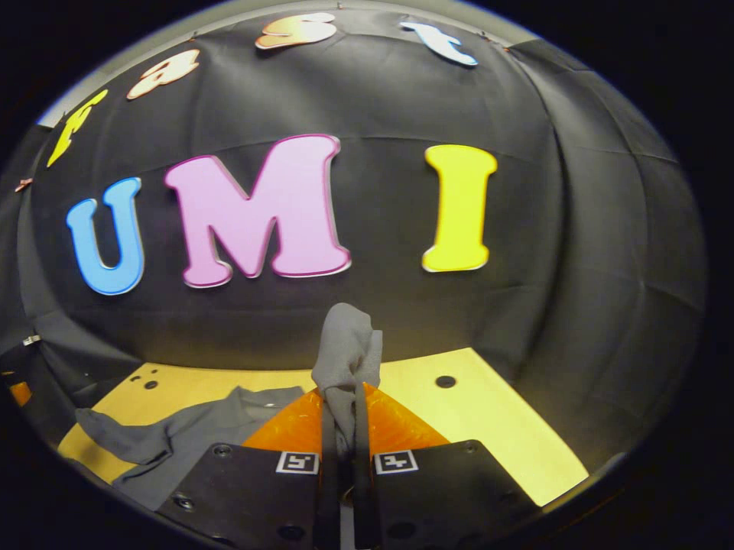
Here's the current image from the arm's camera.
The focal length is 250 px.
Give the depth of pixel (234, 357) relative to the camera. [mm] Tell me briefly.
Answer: The z-distance from the camera to pixel (234, 357) is 536 mm.
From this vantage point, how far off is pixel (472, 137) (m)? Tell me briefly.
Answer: Relative to the camera, pixel (472, 137) sits at a depth of 0.415 m.
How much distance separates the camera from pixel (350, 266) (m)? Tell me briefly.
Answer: The range from the camera to pixel (350, 266) is 0.469 m.
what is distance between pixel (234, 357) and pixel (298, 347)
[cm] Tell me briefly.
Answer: Pixel (298, 347) lies at a distance from pixel (234, 357) of about 18.7 cm.
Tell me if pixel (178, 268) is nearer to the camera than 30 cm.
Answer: no
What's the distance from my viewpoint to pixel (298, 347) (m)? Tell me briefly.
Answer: The distance between the lens and pixel (298, 347) is 0.542 m.
